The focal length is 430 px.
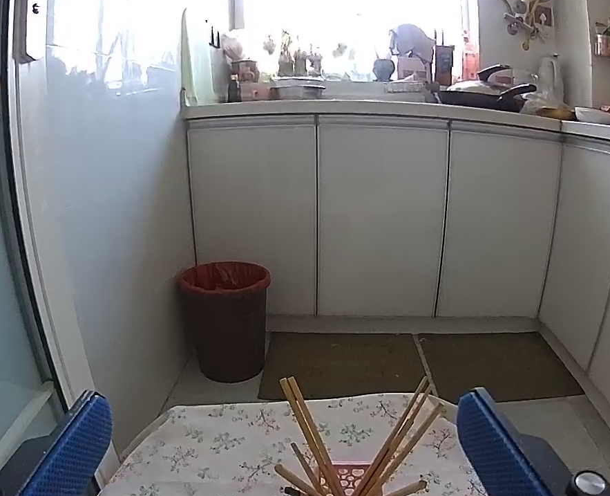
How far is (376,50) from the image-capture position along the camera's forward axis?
171.2 centimetres

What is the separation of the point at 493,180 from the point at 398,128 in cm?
34.3

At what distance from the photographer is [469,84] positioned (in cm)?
136.6

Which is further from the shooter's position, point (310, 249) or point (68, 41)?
point (310, 249)

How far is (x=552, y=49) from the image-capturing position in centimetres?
152.3

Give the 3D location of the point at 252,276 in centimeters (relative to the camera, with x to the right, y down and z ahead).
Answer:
(-15.9, 8.5, 128.2)

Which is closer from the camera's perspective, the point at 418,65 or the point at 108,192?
the point at 108,192

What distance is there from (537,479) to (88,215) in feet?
2.642

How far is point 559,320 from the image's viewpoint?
1.205 metres

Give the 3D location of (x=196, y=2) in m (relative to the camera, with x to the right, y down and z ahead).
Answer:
(-0.362, -0.853, 1.263)

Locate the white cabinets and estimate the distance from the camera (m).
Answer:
(383, 218), 1.296 m

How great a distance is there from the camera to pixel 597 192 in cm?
99.2

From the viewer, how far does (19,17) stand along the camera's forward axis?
1.087 ft

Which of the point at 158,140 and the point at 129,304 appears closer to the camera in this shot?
the point at 129,304

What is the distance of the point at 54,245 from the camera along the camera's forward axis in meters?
0.450

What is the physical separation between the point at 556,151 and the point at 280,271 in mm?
994

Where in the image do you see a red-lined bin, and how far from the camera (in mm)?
[224, 322], 1122 mm

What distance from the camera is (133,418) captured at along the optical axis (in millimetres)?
884

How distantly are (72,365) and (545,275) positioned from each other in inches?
55.61
